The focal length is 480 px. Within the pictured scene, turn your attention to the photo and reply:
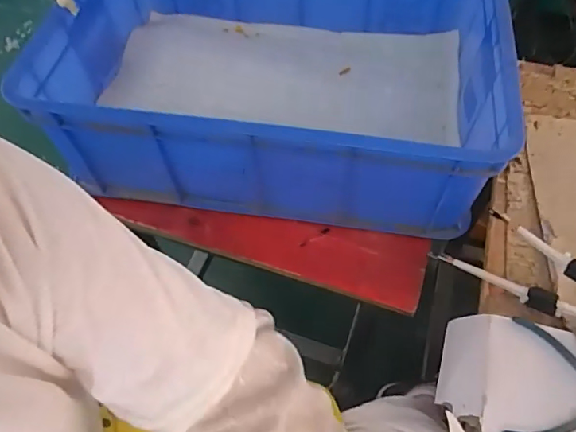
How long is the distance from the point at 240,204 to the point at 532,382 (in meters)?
0.425

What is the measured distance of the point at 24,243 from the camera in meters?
0.205

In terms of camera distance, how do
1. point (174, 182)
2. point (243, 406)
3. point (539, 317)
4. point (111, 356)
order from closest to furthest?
point (111, 356) → point (243, 406) → point (539, 317) → point (174, 182)

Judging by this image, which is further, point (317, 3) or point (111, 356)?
point (317, 3)

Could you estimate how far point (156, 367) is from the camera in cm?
26.1

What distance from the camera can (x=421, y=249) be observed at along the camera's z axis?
66.0cm

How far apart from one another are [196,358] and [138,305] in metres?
0.046

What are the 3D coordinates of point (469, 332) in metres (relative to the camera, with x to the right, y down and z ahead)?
(0.210, 0.133, 0.550)

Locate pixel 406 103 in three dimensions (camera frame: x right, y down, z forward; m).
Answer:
(0.202, -0.192, 0.794)

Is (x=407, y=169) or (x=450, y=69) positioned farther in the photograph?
(x=450, y=69)

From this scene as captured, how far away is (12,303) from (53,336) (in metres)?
0.033

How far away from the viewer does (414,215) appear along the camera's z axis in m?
0.640

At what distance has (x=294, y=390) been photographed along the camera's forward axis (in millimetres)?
306

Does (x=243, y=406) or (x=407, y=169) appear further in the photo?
(x=407, y=169)

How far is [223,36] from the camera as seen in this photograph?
84.6cm

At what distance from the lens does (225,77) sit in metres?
0.796

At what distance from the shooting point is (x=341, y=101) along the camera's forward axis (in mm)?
785

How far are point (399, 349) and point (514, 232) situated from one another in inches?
29.59

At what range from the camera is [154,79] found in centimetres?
78.2

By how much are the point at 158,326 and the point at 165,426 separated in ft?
0.232

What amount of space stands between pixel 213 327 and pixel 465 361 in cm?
36.1

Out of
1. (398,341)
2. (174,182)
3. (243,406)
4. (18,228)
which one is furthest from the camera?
(398,341)

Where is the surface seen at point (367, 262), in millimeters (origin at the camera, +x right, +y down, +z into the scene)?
(110, 64, 661)
